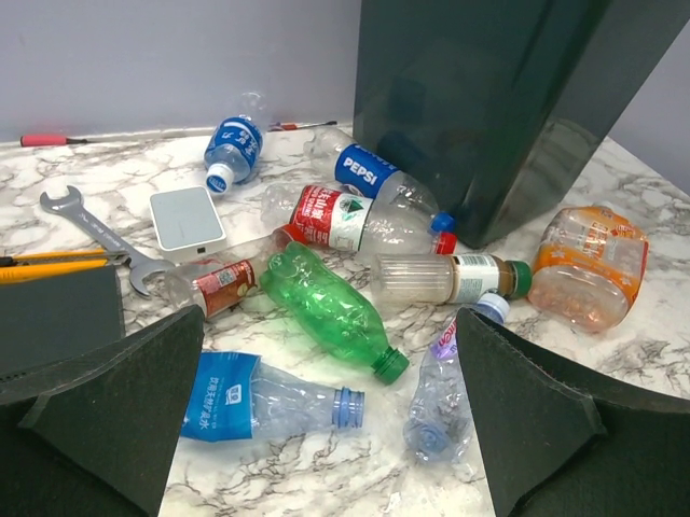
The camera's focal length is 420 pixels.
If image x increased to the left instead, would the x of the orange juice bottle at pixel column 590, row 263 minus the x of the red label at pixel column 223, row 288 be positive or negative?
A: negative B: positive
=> A
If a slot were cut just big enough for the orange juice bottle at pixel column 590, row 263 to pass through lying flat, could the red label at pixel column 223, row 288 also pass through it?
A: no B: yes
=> B
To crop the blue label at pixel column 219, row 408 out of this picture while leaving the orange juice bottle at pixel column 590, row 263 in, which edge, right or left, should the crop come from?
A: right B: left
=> B
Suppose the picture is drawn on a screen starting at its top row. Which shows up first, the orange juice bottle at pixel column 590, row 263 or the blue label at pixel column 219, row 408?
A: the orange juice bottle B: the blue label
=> A
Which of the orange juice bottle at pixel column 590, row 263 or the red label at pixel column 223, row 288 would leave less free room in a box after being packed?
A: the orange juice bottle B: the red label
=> A
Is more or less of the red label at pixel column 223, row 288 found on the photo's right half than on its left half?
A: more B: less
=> B
